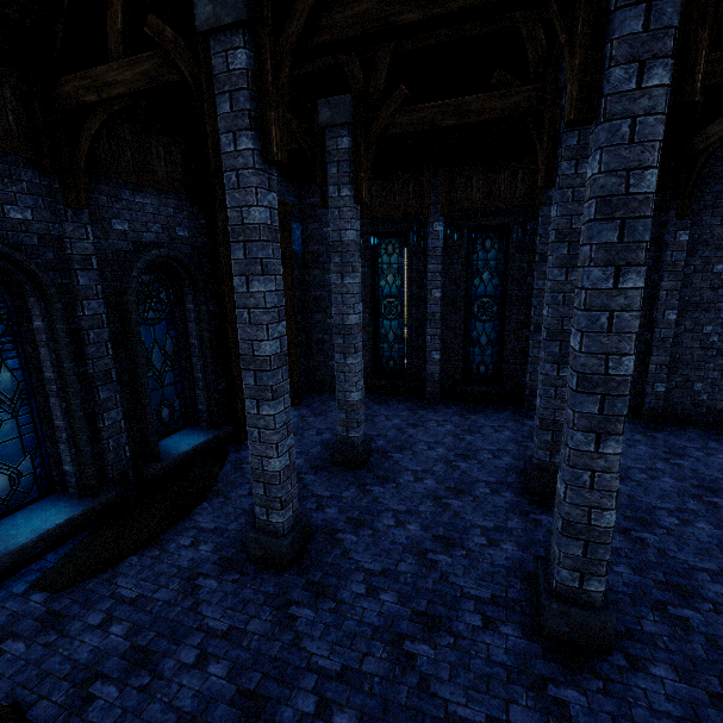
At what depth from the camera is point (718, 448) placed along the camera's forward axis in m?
8.87

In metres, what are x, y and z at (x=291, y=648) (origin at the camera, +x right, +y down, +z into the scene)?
(-0.81, 3.29, 4.40)

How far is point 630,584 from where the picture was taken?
5.16m

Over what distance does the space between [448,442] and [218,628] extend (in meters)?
6.37

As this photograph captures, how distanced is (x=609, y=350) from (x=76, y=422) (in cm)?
741

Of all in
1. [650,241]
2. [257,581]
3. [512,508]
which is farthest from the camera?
[650,241]

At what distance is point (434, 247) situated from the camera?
11.4m

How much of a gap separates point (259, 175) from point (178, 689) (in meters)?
5.69

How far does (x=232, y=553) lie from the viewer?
593 cm

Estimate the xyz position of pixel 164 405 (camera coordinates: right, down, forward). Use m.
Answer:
(-4.35, 0.97, 8.45)

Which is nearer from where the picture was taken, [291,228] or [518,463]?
[518,463]

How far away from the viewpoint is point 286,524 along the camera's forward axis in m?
5.55

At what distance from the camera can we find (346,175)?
7.10 m

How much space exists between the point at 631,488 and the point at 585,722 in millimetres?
4946

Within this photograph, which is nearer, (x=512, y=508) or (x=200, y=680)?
(x=200, y=680)

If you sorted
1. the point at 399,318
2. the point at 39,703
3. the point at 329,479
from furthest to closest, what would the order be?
1. the point at 399,318
2. the point at 329,479
3. the point at 39,703

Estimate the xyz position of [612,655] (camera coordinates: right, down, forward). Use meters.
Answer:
(2.77, 3.24, 4.23)

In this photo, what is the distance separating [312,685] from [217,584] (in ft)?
6.67

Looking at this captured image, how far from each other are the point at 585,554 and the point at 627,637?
4.36 feet

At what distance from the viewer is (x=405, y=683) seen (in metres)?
4.01

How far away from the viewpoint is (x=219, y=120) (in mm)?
4436

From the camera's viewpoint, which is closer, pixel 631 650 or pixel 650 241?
pixel 631 650

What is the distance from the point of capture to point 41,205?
5644 millimetres
